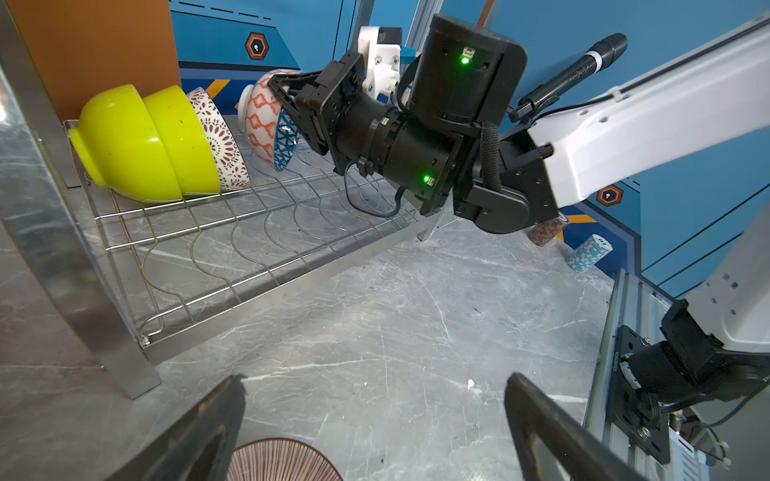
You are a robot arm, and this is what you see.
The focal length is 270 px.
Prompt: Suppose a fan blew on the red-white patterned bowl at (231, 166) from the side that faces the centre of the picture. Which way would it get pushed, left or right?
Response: left

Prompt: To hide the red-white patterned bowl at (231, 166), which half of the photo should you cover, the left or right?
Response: left

